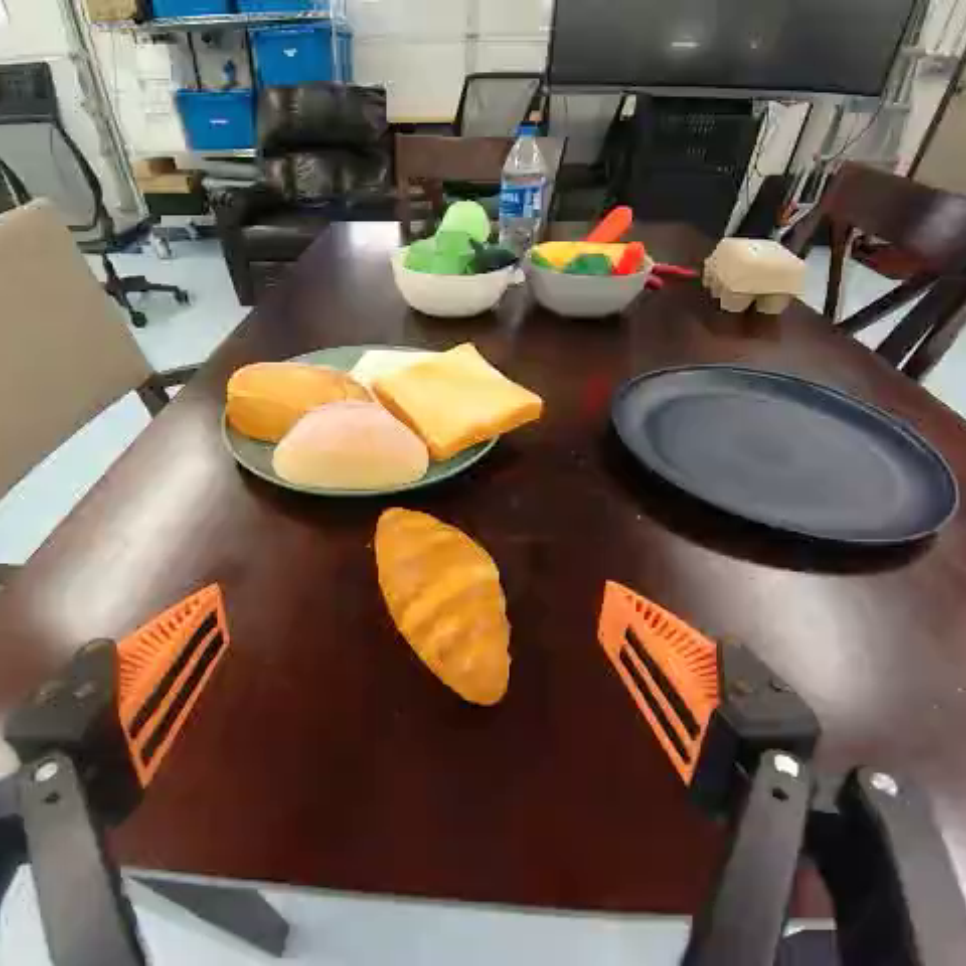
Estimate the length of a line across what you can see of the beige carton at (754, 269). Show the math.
True size ≈ 9.6 cm
Edges: (752, 306), (756, 239)
Apparent size = √((756 - 752)² + (306 - 239)²) = 67 px
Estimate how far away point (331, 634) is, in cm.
28.1
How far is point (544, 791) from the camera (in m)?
0.218
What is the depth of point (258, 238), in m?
2.385
